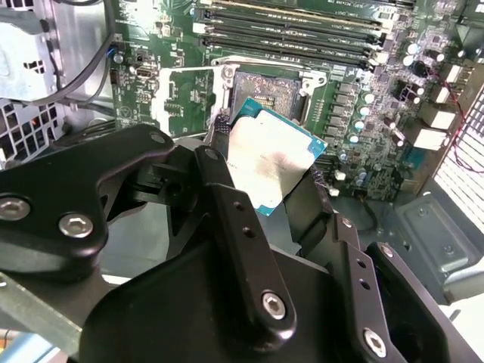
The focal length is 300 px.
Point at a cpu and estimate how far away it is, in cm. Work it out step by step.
Position in the image: (276, 162)
Opposite edges: (232, 127), (297, 182)
Size in the image = √((297 - 232)² + (182 - 127)²) = 85 px
Actual size ≈ 4.3 cm
Depth = focal length · actual size / size in the image = 300 · 4.3 / 85 = 15.2 cm
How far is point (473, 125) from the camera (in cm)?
23.4
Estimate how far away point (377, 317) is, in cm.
7.4
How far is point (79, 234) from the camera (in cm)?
6.1
